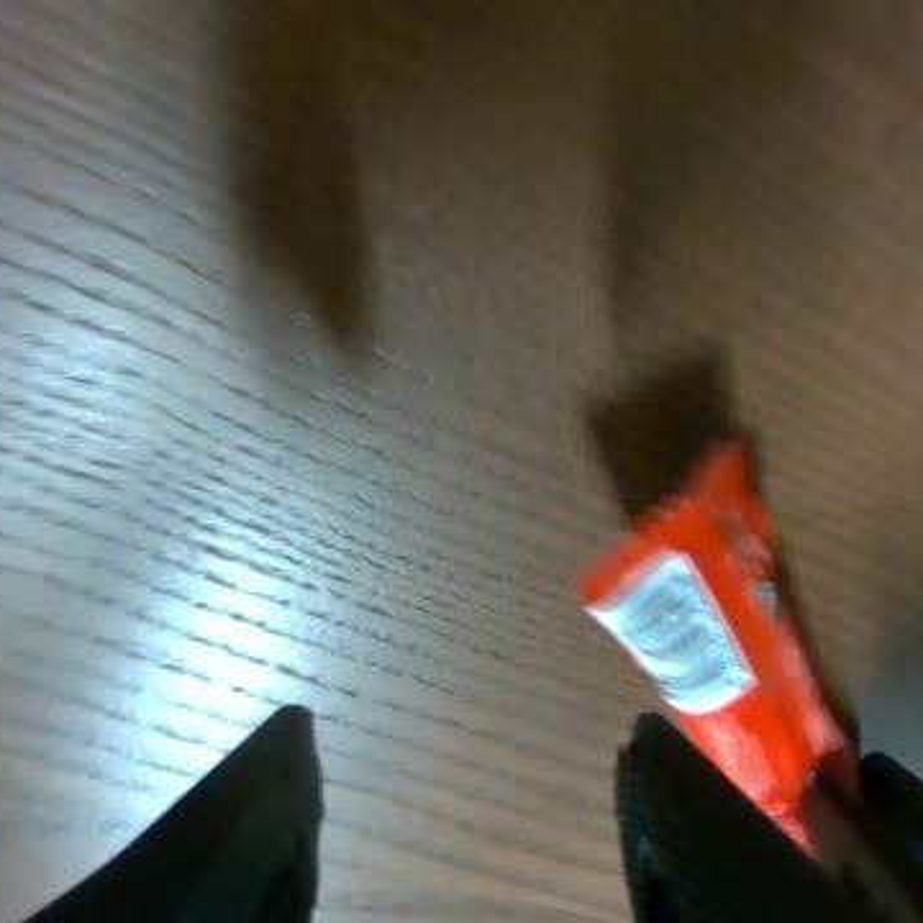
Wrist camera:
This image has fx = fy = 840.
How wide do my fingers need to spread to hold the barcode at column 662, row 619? Something like 1.5cm.
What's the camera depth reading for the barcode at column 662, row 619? I'd say 12.7cm.
